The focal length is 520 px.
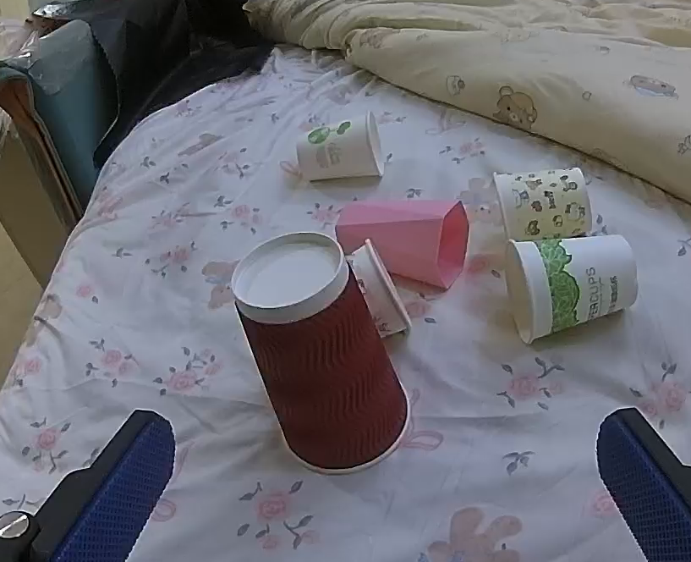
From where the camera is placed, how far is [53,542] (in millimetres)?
69

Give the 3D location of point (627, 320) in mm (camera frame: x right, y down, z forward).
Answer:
(196, 29, 325)

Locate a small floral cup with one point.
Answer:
(378, 288)

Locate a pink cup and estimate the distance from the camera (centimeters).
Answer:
(406, 241), 38.1 centimeters

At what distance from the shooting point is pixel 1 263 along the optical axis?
1.510 metres

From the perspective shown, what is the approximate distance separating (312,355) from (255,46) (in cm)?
93.6

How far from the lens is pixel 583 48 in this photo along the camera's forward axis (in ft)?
1.667

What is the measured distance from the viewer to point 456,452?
0.958 ft

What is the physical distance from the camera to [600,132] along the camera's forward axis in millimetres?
433

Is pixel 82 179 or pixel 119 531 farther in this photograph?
pixel 82 179

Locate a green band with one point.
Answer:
(571,288)

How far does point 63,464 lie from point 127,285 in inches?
7.33

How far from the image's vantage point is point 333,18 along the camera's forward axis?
2.620 feet

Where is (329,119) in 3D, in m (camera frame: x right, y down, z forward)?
(-0.022, -0.203, 0.636)

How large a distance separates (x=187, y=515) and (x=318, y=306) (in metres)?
0.163

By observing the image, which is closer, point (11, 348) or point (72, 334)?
point (72, 334)

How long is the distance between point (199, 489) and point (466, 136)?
447 mm

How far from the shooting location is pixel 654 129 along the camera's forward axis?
1.258 feet

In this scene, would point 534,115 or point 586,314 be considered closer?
point 586,314

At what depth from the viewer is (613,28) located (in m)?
0.606

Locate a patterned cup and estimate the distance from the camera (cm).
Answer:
(540, 203), 36.4 cm
